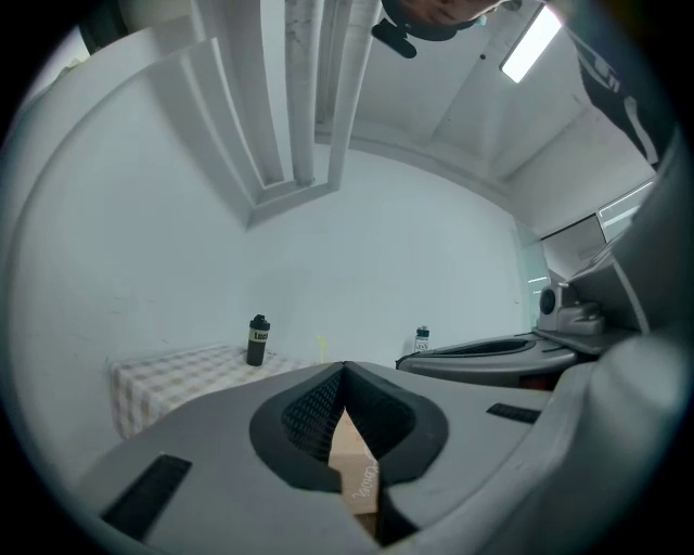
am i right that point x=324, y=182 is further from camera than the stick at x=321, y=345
Yes.
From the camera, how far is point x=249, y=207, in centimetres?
Approximately 93.3 centimetres.
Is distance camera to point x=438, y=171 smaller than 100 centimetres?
No.
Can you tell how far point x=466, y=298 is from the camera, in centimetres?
Approximately 106.1 centimetres.
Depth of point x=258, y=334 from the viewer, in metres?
Approximately 0.611 metres.
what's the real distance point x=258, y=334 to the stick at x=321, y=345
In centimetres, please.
Approximately 34.6 centimetres.
